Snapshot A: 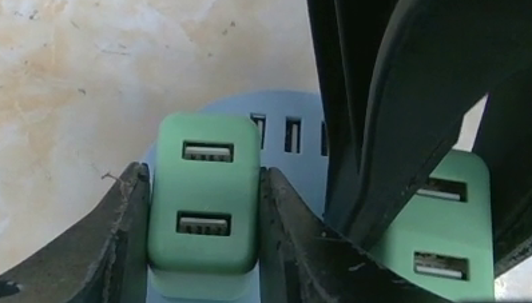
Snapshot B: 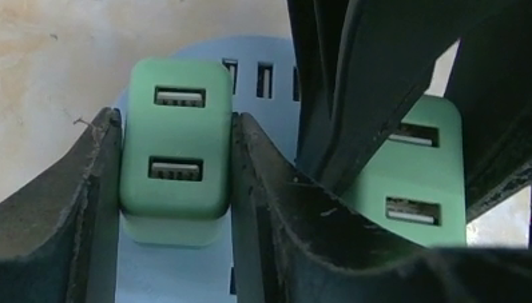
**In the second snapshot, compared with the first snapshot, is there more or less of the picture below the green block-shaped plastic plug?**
More

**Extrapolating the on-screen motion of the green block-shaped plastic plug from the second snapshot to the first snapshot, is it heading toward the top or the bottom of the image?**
The bottom

